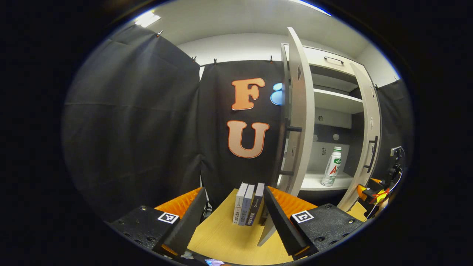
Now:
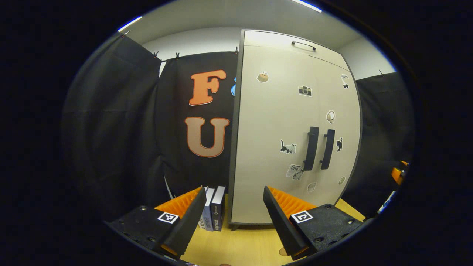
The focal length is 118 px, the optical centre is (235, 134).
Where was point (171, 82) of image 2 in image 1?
[212, 87]
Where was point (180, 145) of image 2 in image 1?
[219, 145]
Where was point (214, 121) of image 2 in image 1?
[255, 125]
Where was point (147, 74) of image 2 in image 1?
[189, 77]
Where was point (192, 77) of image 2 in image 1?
[233, 83]
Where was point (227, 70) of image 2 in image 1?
[265, 78]
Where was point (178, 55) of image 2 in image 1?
[216, 61]
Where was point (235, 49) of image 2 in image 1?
[270, 58]
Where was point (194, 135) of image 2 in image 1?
[235, 137]
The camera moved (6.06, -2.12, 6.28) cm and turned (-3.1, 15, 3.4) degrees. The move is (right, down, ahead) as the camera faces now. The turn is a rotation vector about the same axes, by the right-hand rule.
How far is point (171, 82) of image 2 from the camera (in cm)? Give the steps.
In image 1: (212, 87)
Lens distortion: too large to triangulate
Depth by eye: about 81.7 cm
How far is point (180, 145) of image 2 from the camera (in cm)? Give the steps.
In image 1: (219, 145)
Lens distortion: too large to triangulate
Depth by eye: about 81.7 cm
